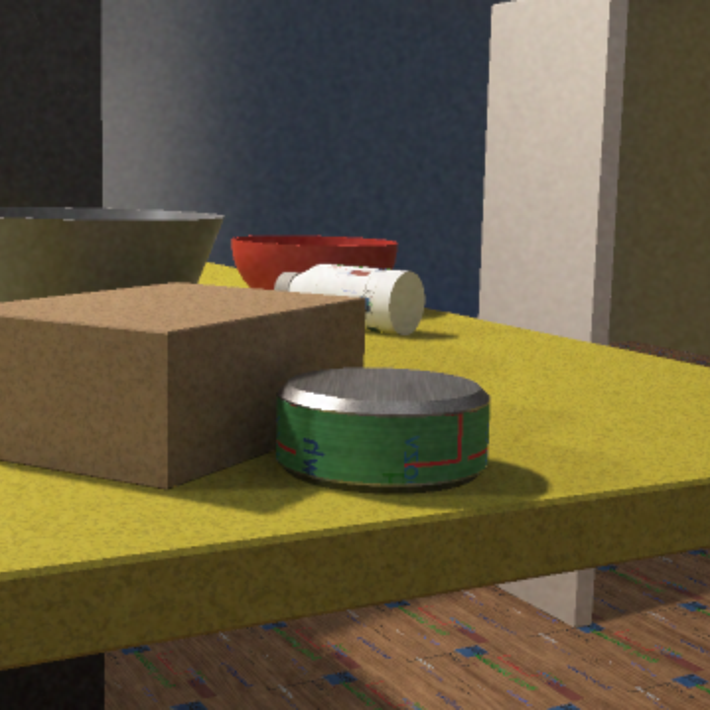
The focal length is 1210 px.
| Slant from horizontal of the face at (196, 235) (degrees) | 69 deg |
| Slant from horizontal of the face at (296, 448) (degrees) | 90 deg |
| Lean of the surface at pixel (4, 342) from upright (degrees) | 0 deg |
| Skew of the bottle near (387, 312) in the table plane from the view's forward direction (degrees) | 54 deg |
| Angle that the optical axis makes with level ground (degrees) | 9 deg |
